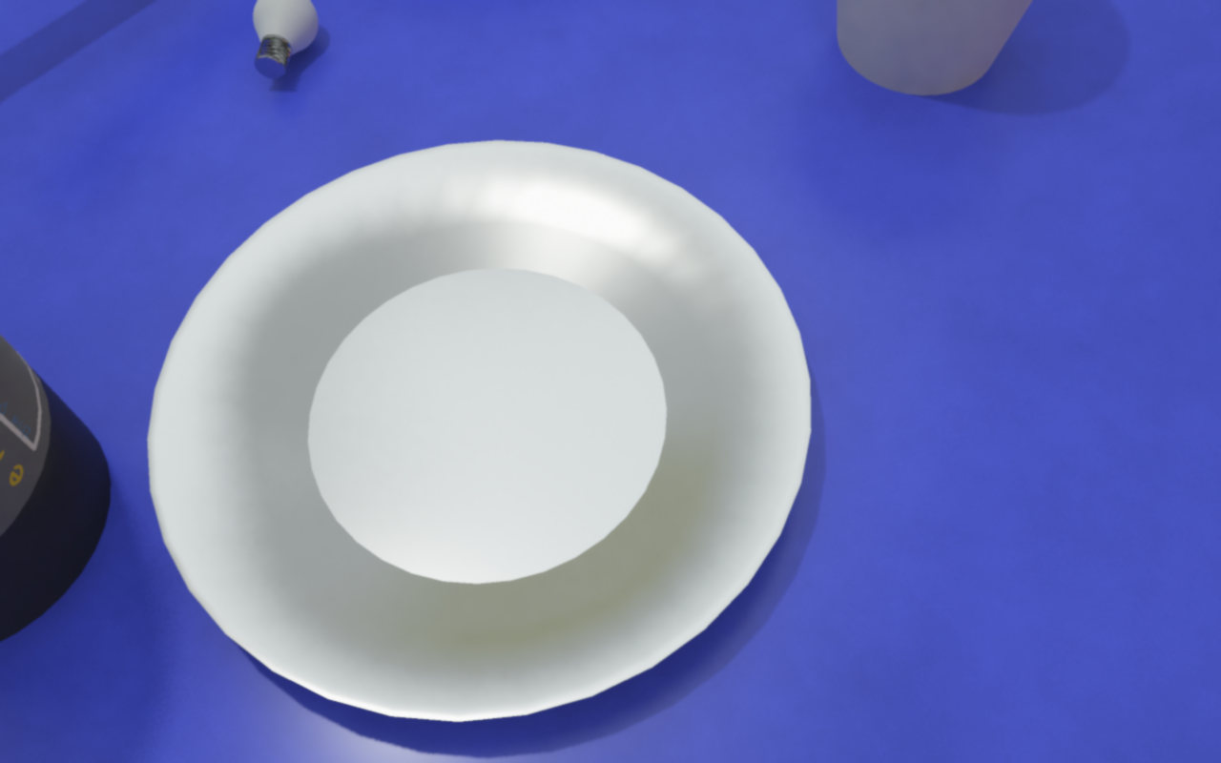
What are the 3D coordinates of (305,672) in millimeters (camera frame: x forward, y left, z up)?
(277, 80, -77)

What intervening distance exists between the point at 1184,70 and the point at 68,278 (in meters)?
0.42

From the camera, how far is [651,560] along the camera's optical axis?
0.30 m

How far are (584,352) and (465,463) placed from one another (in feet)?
0.18

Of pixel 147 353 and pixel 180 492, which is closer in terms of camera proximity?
pixel 180 492

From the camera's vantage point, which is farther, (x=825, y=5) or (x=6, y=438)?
(x=825, y=5)

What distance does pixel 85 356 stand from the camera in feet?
1.16

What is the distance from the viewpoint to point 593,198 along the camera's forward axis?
1.196ft

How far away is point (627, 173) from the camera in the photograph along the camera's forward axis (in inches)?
14.31

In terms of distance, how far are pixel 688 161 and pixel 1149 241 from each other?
0.542ft

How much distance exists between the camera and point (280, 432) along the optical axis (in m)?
0.33

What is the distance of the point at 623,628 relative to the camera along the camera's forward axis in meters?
0.29

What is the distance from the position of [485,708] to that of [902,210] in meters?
0.23

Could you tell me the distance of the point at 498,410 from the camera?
0.34 meters

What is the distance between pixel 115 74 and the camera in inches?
16.62

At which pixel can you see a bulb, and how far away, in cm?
(282, 32), 40.7 cm

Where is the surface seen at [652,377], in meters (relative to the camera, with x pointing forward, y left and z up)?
(0.341, -0.014, 0.001)
